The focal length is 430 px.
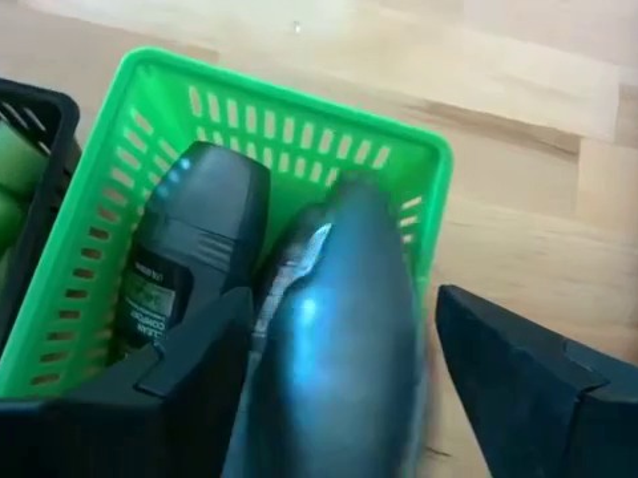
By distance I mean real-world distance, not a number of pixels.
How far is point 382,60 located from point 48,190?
0.156 metres

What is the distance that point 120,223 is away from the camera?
152mm

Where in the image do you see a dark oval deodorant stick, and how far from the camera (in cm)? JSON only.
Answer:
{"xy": [189, 246], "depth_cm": 14.3}

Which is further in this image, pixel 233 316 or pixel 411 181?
pixel 411 181

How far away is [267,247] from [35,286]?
3.30 inches

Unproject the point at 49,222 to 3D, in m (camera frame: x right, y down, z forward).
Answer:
(-0.085, -0.005, 0.134)

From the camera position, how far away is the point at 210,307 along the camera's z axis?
91mm

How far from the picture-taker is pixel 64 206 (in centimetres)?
12.9

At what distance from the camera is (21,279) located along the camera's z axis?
127 millimetres

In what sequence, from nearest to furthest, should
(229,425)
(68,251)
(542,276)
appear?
(229,425) < (68,251) < (542,276)

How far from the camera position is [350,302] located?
10.9cm

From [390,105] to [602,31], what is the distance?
0.403ft

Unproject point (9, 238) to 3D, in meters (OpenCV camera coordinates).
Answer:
(-0.103, 0.000, 0.142)

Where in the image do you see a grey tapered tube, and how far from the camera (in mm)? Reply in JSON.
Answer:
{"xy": [335, 332], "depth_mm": 105}

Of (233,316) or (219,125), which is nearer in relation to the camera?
(233,316)

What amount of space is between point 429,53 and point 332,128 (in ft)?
0.316

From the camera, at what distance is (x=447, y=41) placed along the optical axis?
0.215 meters

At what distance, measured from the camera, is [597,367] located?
65mm

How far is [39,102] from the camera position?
0.450 ft
